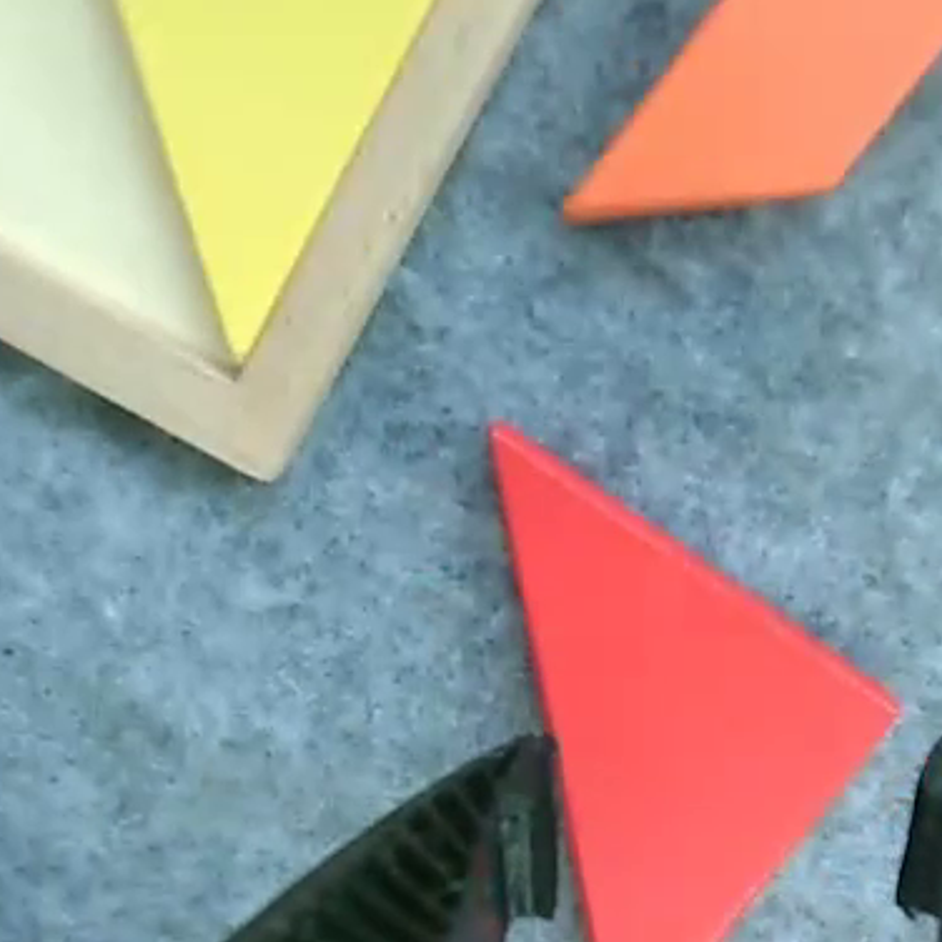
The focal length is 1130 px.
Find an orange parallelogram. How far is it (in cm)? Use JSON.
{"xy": [795, 68], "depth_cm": 13.8}
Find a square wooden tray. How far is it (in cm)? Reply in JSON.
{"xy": [349, 234], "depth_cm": 14.0}
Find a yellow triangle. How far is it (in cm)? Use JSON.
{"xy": [264, 78], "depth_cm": 13.5}
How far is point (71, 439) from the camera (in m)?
0.152
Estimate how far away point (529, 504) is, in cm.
14.8
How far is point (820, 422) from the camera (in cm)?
15.6
